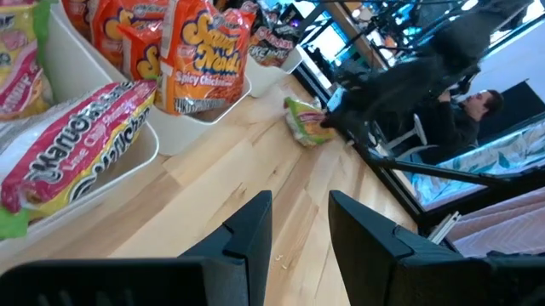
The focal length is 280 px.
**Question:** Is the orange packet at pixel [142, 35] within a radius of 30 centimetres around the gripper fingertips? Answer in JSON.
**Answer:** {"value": true}

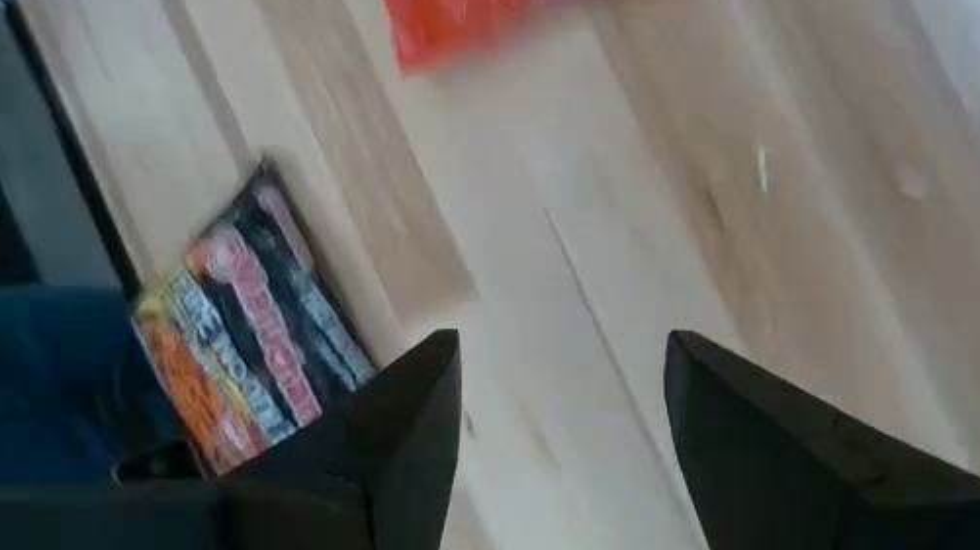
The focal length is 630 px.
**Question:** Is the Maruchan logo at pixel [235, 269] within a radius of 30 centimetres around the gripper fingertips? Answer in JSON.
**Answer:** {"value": true}

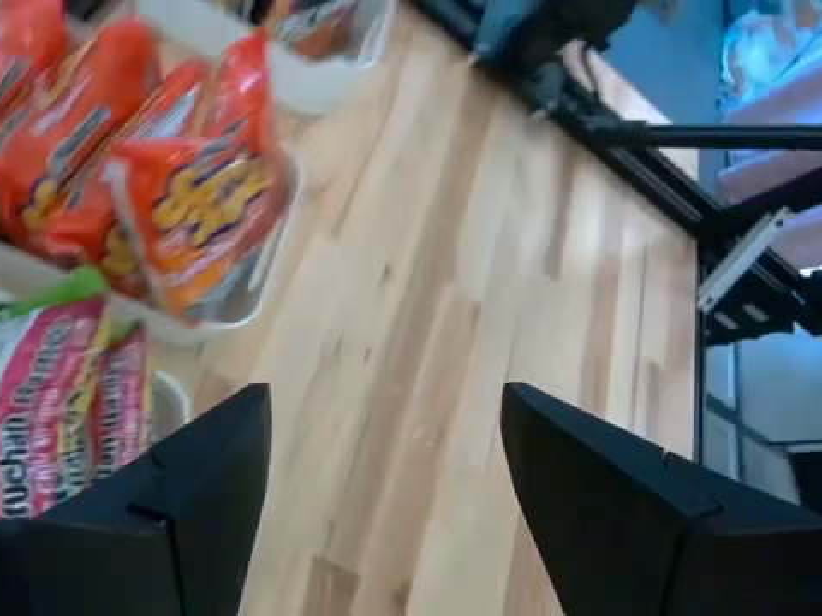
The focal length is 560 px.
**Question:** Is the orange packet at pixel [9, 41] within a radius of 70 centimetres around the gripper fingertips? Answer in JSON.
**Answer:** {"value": true}

